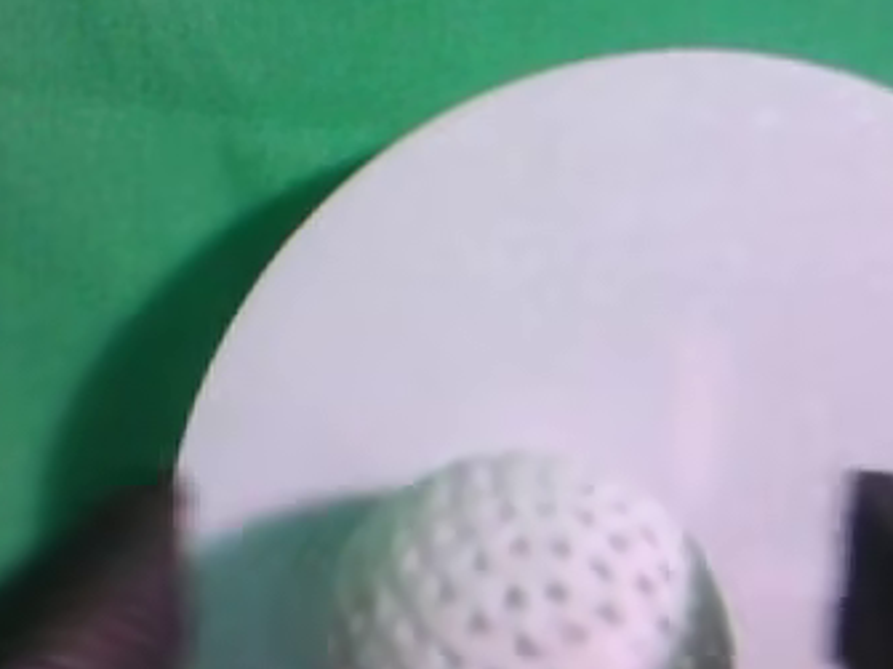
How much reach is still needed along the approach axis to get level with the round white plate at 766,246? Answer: 0.048 m.
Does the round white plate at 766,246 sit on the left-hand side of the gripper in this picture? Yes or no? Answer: No.
